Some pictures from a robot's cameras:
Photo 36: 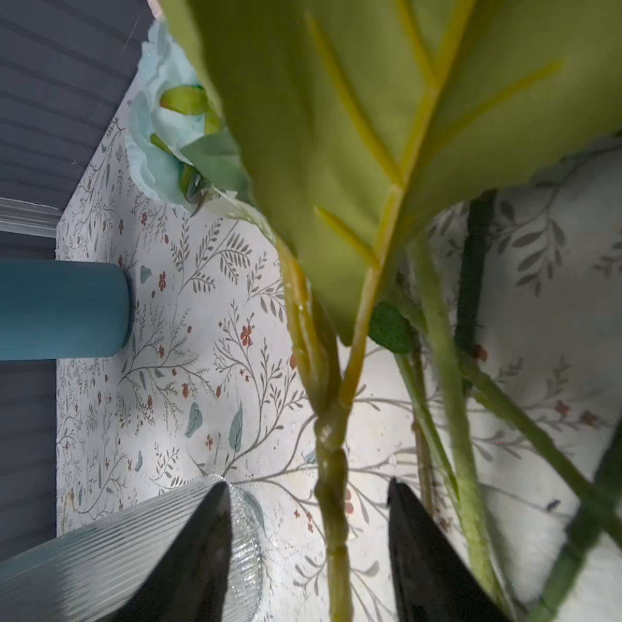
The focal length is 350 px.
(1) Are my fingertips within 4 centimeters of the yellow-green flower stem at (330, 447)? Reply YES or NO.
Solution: YES.
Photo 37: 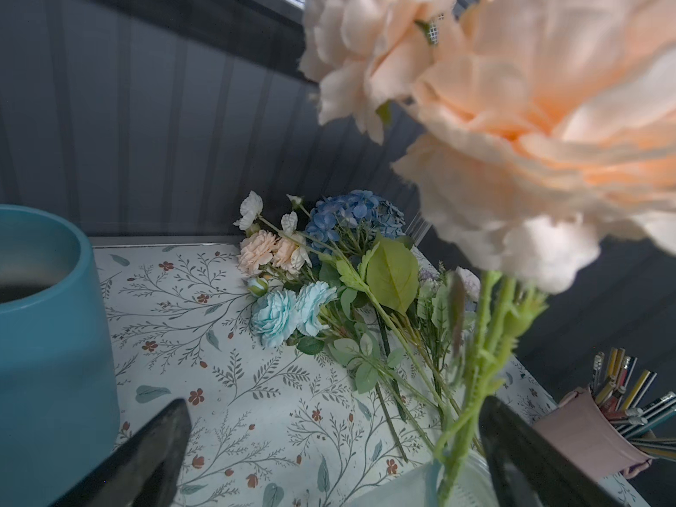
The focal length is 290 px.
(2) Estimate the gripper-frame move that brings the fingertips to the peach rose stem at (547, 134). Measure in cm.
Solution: Right by 4.3 centimeters / up by 8.0 centimeters / back by 0.1 centimeters.
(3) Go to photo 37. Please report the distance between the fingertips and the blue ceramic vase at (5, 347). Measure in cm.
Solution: 14.9 centimeters.
